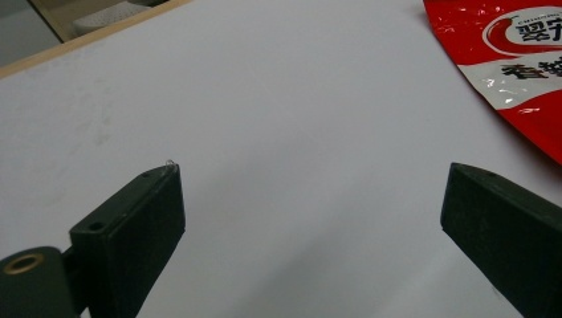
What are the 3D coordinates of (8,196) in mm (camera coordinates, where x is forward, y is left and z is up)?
(207, 198, -27)

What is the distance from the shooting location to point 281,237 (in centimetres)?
16.1

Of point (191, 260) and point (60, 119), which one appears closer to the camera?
point (191, 260)

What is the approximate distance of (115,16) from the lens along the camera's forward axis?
1.553 meters

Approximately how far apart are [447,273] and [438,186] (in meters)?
0.050

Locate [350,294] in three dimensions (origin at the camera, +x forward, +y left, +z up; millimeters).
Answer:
(139, -34, -66)

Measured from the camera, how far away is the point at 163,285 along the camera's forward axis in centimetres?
15.4

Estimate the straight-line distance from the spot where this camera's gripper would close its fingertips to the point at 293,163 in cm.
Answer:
7.9

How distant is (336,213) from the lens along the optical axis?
16.6 cm

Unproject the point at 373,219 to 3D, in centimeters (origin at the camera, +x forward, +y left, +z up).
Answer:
(16.1, -5.1, -3.4)

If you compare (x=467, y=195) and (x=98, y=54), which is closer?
(x=467, y=195)

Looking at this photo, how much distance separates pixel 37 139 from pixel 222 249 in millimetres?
203

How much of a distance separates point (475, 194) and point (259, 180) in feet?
0.418

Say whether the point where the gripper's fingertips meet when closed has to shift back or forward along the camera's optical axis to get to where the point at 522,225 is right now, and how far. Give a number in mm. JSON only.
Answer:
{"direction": "back", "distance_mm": 47}

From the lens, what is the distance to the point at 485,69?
0.721 ft

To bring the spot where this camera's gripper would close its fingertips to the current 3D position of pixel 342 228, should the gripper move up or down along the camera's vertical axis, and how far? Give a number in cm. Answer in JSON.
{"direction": "down", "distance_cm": 3.1}

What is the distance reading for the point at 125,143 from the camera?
0.226 m

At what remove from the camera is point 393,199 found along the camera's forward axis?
0.546 feet

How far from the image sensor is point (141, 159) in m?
0.213

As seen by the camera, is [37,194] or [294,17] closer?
[37,194]

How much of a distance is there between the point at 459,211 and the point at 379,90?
0.509 ft

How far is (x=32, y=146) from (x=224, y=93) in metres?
0.166

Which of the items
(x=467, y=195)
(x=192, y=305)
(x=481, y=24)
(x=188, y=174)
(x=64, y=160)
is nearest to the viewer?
(x=467, y=195)

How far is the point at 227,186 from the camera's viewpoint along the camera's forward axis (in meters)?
0.188

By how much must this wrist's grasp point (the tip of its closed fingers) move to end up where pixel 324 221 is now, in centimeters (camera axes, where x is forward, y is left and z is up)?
(5.0, -1.5, -2.8)

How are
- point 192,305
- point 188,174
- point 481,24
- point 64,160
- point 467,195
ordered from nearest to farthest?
point 467,195 → point 192,305 → point 188,174 → point 64,160 → point 481,24

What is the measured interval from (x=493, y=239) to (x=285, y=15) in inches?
12.19
